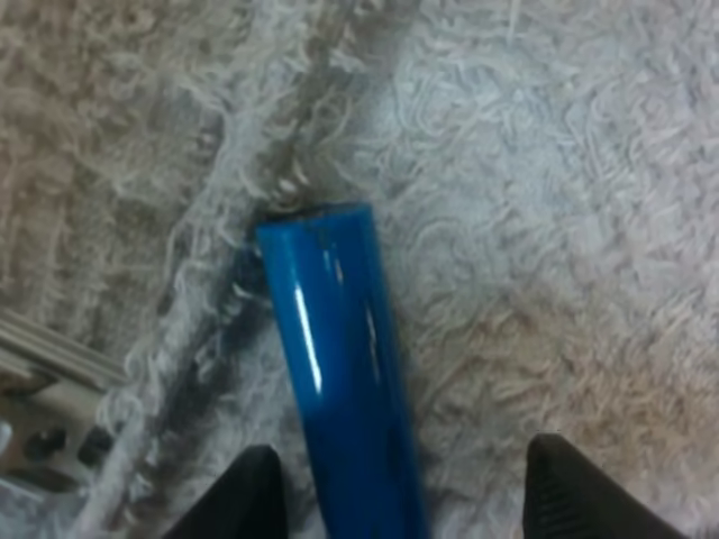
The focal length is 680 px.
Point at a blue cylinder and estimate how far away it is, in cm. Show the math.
Location: (320, 253)
Edge pixels: (293, 388), (398, 368)
Span in the image = sqrt((398 - 293)^2 + (388 - 368)^2) = 107 px
True span: about 1.7 cm
Distance from the camera = focal length * true span / span in the image = 680 * 1.7 / 107 = 10.8 cm
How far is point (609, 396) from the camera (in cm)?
12.3
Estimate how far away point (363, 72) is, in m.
0.11
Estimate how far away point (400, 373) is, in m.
0.12
